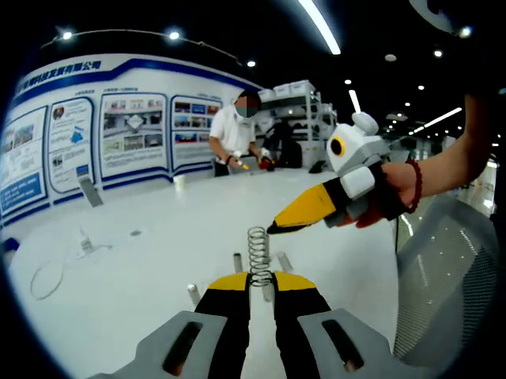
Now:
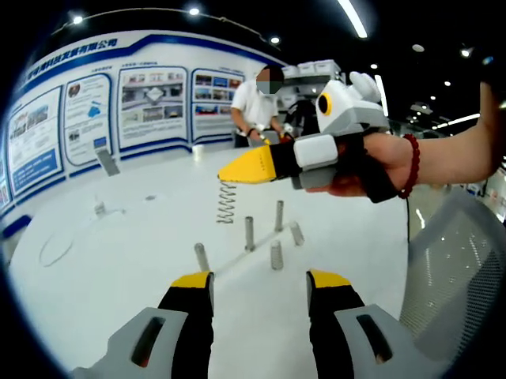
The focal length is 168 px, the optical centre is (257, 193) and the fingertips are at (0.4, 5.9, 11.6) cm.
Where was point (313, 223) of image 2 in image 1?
[300, 251]
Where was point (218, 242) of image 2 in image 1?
[209, 278]
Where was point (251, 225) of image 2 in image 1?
[239, 262]
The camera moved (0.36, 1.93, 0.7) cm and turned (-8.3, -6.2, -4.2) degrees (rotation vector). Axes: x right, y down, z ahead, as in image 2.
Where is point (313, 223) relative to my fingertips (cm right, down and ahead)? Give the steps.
Same point in image 1: (300, 251)
Lens distortion: small
Corrected for the turn = (300, 251) rotated by (8.3, 6.2, 4.2) degrees = (314, 230)
Parallax in y = 230 - 223 = 7 px, too small to triangulate
Estimated depth ~ 32.5 cm
Right of the camera ~ 11.5 cm
Down from the camera ~ 6.0 cm
Offset = (right, down, depth) - fingertips = (11.5, 6.0, 32.5) - (0.4, 5.9, 11.6) = (11.1, 0.1, 20.9) cm
Between the fingers? no
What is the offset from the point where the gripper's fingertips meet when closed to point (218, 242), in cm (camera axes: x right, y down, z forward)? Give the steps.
Same point in image 1: (209, 278)
Lens distortion: too large to triangulate
Estimated depth ~ 27.1 cm
Right of the camera ~ -6.5 cm
Down from the camera ~ 8.2 cm
Offset = (right, down, depth) - fingertips = (-6.5, 8.2, 27.1) - (0.4, 5.9, 11.6) = (-6.9, 2.3, 15.5) cm
Between the fingers? no
